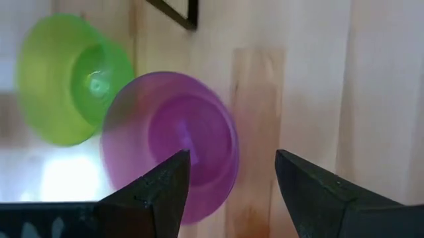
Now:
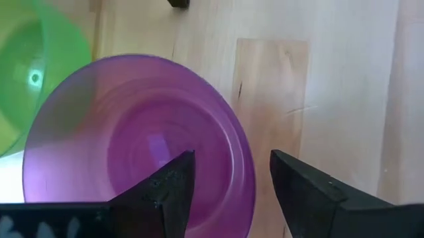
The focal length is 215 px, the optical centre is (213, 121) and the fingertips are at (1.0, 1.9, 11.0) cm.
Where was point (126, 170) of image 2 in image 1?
[161, 146]
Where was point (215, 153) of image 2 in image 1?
[220, 133]
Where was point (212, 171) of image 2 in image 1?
[219, 145]
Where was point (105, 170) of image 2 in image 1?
[148, 146]
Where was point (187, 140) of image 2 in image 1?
[200, 125]
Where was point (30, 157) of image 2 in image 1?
[104, 138]
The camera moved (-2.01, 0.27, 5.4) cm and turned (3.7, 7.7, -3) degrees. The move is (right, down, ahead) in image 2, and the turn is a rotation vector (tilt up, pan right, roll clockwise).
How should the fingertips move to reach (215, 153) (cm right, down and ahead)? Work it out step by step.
Match in image 1: (220, 133)
Lens distortion: small
Corrected for the turn = (220, 133) rotated by (-3.7, -7.7, 3) degrees = (190, 147)
Disparity in x = 190 - 215 = -25 px
Pixels from centre = 190 - 213 = -23 px
Depth = (focal length * move right - pixels from centre * move ahead) / disparity = (215 * (-2.01) - (-23) * 5.4) / (-25) = (-432.15 - (-124.2)) / (-25) = -307.95 / (-25) = 12.3 cm
Right of the camera = (x - centre x) * depth / focal length = (215 - 213) * 12.3 / 215 = 0.1 cm
Down from the camera = (y - centre y) * depth / focal length = (153 - 121) * 12.3 / 215 = 1.8 cm
Offset = (right, down, depth) - fingertips = (0.1, 1.8, 12.3) - (1.0, 1.9, 11.0) = (-0.9, -0.1, 1.3) cm
Would the fingertips close on that exact spot? maybe
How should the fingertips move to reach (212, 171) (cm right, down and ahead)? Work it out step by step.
Match in image 1: (219, 145)
Lens distortion: small
Corrected for the turn = (219, 145) rotated by (-3.7, -7.7, 3) degrees = (188, 159)
Disparity in x = 188 - 212 = -24 px
Pixels from centre = 188 - 213 = -25 px
Depth = (focal length * move right - pixels from centre * move ahead) / disparity = (215 * (-2.01) - (-25) * 5.4) / (-24) = (-432.15 - (-135)) / (-24) = -297.15 / (-24) = 12.4 cm
Right of the camera = (x - centre x) * depth / focal length = (212 - 213) * 12.4 / 215 = -0.1 cm
Down from the camera = (y - centre y) * depth / focal length = (171 - 121) * 12.4 / 215 = 2.9 cm
Offset = (right, down, depth) - fingertips = (-0.1, 2.9, 12.4) - (1.0, 1.9, 11.0) = (-1.1, 1.0, 1.4) cm
Would the fingertips close on that exact spot? maybe
